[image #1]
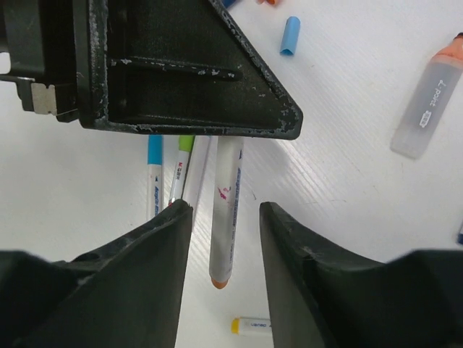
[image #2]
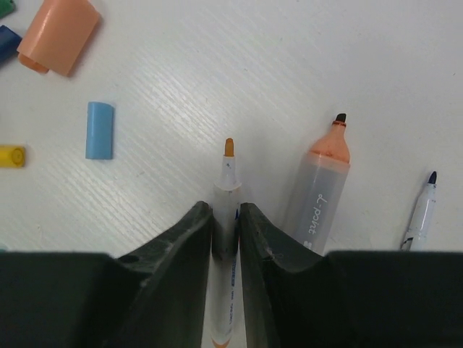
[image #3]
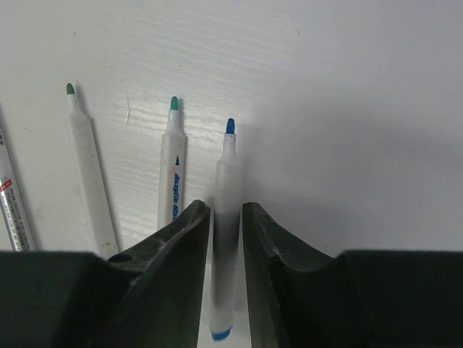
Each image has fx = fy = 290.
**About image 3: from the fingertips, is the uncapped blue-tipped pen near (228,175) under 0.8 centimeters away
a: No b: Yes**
a

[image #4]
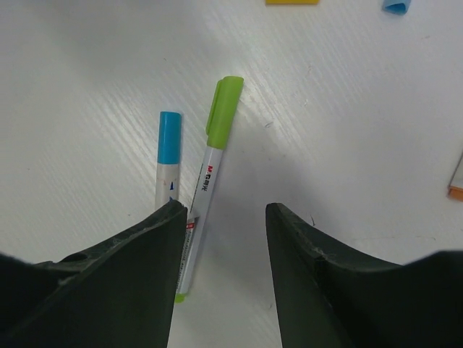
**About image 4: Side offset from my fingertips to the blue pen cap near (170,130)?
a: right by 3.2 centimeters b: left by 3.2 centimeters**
b

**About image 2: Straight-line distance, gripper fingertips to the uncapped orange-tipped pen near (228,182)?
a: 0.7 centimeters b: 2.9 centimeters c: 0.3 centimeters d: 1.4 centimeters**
b

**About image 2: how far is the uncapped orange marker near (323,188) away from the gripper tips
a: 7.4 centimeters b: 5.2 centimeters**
b

